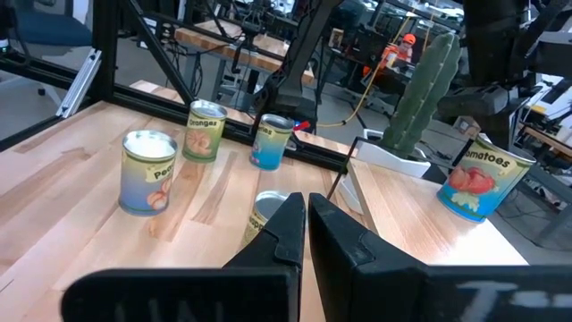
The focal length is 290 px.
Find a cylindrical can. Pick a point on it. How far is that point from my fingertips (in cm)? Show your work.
Where the fingertips would meet: pixel (313, 210), depth ≈ 10.9 cm
Cylindrical can: pixel (149, 147), depth ≈ 37.1 cm
Forward = object depth - fingertip depth = 37.1 - 10.9 = 26.2 cm
Right of the fingertips ≈ -18.2 cm
Down from the fingertips ≈ -3.6 cm
Straight-line distance = √(forward² + right² + down²) = √(26.2² + (-18.2)² + (-3.6)²) = 32.1 cm
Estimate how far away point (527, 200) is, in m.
3.246
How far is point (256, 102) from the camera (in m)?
0.658
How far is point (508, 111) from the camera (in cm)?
32.4
